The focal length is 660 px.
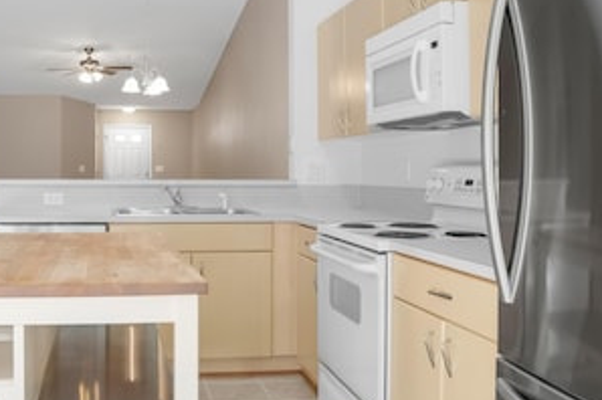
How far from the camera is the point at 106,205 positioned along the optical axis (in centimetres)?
389

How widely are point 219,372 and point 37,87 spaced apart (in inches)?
315

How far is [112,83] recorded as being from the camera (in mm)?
10488

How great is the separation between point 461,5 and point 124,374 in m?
1.69

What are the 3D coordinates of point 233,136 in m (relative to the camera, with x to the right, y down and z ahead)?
(-0.83, -0.77, 7.89)

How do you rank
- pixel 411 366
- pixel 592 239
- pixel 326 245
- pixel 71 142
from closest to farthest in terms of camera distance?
pixel 592 239
pixel 411 366
pixel 326 245
pixel 71 142

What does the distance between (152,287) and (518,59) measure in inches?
34.2

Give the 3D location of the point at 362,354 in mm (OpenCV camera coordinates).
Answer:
(208, 562, 2521)

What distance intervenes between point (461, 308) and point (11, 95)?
991 centimetres

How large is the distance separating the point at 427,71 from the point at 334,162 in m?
1.62

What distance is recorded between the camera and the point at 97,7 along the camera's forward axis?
7.08 m

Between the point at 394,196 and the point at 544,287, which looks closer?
the point at 544,287

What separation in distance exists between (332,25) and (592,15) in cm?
265

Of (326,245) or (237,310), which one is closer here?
(326,245)

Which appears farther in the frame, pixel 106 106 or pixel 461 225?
pixel 106 106

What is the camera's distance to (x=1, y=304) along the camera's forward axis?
4.46 ft

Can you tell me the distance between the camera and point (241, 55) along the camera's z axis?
7.48 m

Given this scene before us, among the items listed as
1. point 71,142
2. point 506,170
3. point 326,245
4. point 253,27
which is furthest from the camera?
point 71,142

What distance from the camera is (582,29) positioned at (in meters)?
1.20

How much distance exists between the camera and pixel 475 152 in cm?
300

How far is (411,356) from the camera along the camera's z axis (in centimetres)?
224

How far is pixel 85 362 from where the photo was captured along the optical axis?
2.01 m

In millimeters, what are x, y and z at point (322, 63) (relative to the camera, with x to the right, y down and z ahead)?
(106, -793, 3896)
